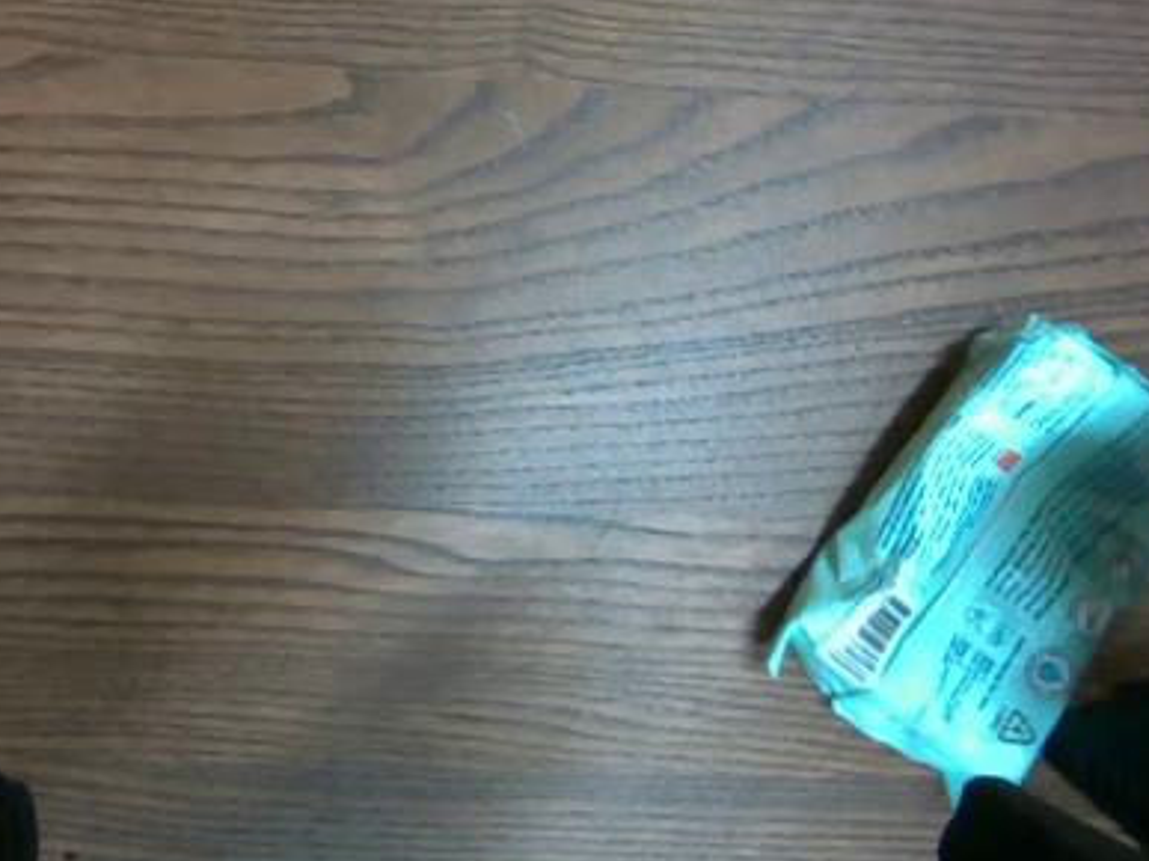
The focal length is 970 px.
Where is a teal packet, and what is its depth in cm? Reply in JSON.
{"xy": [1058, 473], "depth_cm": 24.9}
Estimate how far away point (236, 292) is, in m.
0.265
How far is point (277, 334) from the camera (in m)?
0.265
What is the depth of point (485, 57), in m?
0.268
